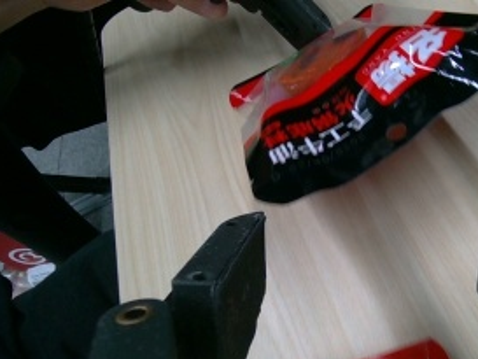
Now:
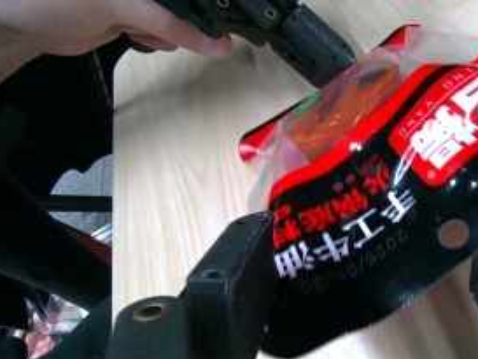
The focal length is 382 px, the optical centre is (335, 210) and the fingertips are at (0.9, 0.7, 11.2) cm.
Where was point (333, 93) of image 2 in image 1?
[313, 50]
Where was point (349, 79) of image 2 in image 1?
[324, 41]
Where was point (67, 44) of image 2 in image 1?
[74, 0]
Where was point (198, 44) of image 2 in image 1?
[200, 5]
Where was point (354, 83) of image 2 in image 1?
[329, 42]
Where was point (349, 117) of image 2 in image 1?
[325, 65]
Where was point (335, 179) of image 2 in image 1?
[314, 106]
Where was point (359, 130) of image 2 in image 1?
[333, 72]
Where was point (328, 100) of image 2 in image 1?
[308, 54]
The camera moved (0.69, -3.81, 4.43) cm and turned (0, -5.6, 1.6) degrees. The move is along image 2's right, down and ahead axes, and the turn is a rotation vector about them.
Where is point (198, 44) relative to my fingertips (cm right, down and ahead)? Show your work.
Match in image 1: (200, 5)
Lens distortion: small
Corrected for the turn = (200, 5) rotated by (0, 5.6, -1.6) degrees = (235, 14)
Shift in x = 235 − 198 = 37 px
Pixels from centre = 235 − 335 = -100 px
Depth = (focal length × move right − pixels from centre × move ahead) / shift = (382 × 0.69 − (-100) × 4.43) / 37 = (263.58 − (-443)) / 37 = 706.58 / 37 = 19.1 cm
Right of the camera = (x − centre x) × depth / focal length = (198 − 335) × 19.1 / 382 = -6.9 cm
Down from the camera = (y − centre y) × depth / focal length = (44 − 210) × 19.1 / 382 = -8.3 cm
Offset = (right, down, depth) − fingertips = (-6.9, -8.3, 19.1) − (0.9, 0.7, 11.2) = (-7.8, -9.0, 7.9) cm
Between the fingers? no
